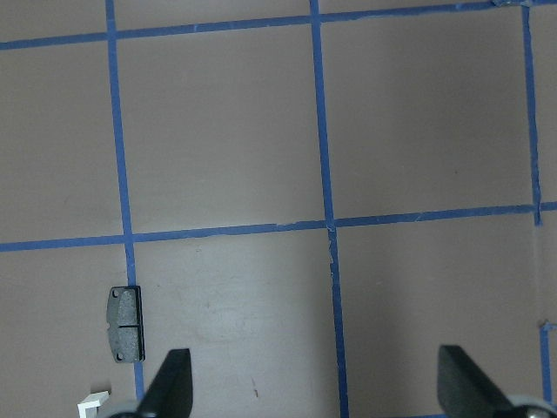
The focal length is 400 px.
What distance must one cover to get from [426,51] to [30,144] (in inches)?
18.80

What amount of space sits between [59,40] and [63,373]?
0.394m

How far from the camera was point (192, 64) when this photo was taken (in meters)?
0.472

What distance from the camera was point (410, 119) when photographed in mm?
470

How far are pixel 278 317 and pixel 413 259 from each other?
0.173 m

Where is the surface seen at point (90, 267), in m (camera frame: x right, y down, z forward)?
(-0.225, 0.068, 0.477)

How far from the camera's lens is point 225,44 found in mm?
471

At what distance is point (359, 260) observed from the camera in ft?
1.555

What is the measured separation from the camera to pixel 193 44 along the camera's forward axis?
471mm

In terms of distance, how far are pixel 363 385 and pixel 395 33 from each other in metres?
0.414

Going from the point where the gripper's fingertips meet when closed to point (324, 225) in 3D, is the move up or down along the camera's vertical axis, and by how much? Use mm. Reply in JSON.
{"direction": "up", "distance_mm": 39}

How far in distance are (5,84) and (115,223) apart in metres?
0.210

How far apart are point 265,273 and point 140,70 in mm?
279

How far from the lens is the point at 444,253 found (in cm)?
47.3

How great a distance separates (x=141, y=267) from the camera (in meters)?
0.477

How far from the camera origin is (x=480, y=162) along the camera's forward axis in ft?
1.543

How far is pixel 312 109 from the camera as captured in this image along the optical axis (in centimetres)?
47.1

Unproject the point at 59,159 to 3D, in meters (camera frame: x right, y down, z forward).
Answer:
(-0.261, -0.060, 0.475)

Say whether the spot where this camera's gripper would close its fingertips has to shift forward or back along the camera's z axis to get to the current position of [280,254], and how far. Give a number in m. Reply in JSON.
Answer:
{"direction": "forward", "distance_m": 0.315}

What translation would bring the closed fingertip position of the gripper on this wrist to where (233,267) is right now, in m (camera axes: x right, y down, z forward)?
(-0.068, 0.010, 0.316)

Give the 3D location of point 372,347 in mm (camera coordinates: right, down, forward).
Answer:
(109, 161, 476)

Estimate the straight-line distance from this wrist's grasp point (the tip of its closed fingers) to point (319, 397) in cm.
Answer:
35.9
